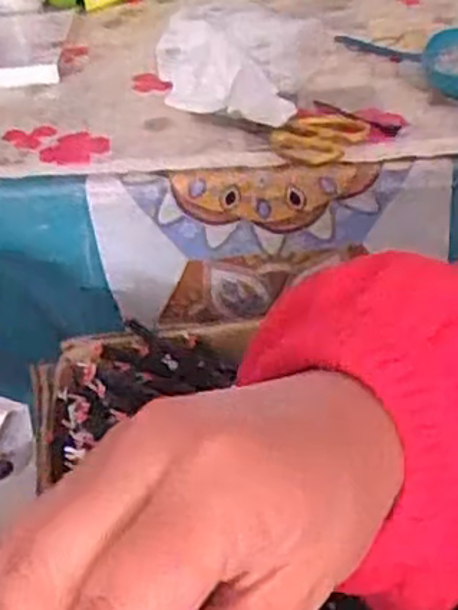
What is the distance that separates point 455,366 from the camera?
26.7cm

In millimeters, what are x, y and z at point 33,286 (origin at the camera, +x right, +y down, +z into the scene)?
(-183, -17, 853)

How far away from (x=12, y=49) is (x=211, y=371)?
51.5 centimetres

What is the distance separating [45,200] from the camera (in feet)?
2.621

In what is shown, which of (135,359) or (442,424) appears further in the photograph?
(135,359)

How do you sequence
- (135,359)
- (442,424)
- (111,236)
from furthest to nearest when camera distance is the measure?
(111,236) > (135,359) > (442,424)

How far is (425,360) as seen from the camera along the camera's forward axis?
267mm

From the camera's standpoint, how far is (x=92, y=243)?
2.694 ft

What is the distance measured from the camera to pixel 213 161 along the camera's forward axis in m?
0.802

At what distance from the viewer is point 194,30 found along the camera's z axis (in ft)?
2.889

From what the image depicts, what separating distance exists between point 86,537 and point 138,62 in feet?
2.776

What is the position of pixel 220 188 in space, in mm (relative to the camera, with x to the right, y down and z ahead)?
(-7, -101, 784)

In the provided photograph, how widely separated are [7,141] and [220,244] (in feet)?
0.730

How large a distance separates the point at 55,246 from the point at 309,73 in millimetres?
301

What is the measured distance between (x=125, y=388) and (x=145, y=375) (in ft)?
0.076

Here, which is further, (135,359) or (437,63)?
(437,63)

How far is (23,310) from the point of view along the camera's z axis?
0.874 metres

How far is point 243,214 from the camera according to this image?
797 millimetres

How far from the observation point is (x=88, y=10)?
3.678 ft

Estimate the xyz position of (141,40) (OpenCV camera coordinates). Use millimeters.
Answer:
(-97, -297, 1019)

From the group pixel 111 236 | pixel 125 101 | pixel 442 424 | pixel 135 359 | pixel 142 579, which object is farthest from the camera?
pixel 125 101

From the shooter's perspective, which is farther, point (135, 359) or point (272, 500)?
point (135, 359)

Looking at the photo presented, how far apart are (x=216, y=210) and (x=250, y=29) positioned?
0.635 feet
